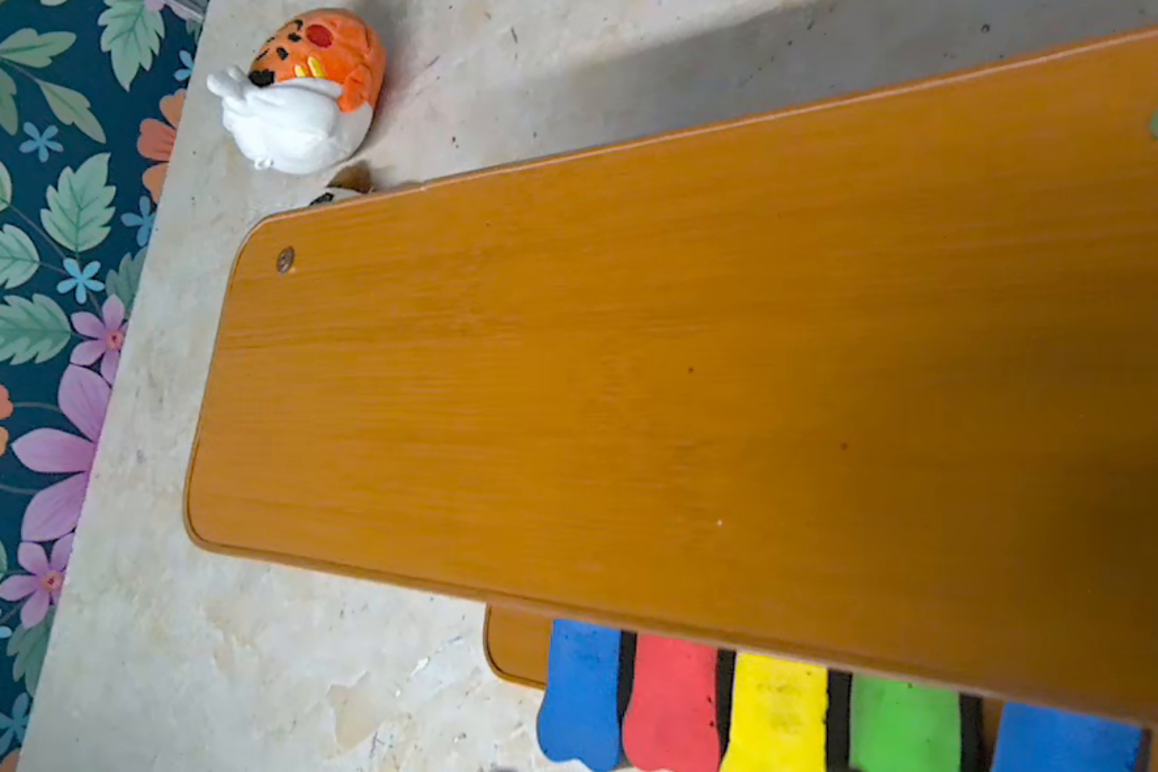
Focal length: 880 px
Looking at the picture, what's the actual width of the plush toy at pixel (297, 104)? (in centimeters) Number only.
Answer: 9.6
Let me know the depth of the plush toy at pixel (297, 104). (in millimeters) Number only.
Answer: 478
